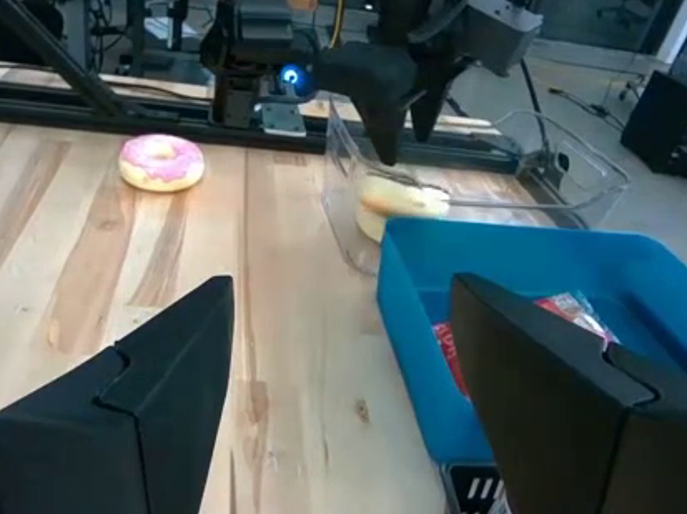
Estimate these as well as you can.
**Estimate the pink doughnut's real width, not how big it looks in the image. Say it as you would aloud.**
eight centimetres

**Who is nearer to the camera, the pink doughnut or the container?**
the pink doughnut

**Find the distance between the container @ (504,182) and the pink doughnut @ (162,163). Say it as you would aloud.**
forty-two centimetres

